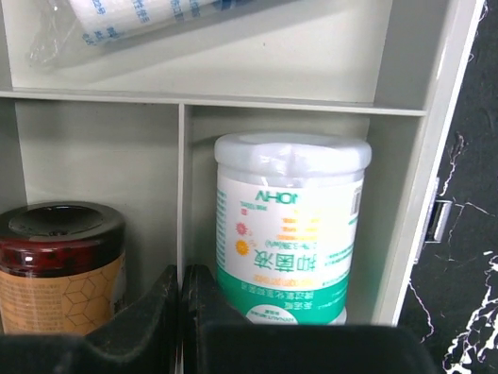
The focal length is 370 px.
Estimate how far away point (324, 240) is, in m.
0.107
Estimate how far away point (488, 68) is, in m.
0.210
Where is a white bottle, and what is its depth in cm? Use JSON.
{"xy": [290, 188], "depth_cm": 10.2}
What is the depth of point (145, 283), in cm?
15.9
